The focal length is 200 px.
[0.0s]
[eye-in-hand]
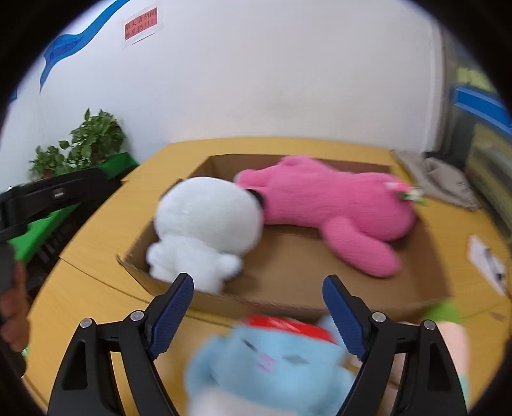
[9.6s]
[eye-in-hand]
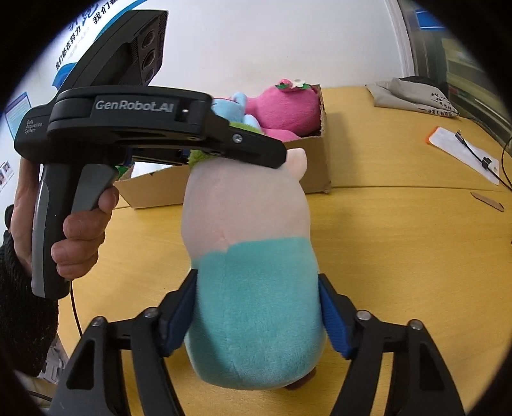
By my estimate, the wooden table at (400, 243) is 181 millimeters from the camera.
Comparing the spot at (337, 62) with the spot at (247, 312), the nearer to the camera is the spot at (247, 312).
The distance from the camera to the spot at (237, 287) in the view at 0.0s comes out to 270 millimeters.
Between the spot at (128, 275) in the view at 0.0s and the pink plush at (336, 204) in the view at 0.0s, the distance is 373 millimeters.
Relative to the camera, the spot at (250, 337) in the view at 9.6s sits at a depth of 88 millimeters.
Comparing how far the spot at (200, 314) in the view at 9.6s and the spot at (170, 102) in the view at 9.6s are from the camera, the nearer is the spot at (170, 102) in the view at 9.6s.
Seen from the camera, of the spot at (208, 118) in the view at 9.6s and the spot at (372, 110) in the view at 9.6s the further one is the spot at (372, 110) in the view at 9.6s.
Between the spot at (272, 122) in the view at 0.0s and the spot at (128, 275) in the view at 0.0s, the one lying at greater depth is the spot at (272, 122) in the view at 0.0s.
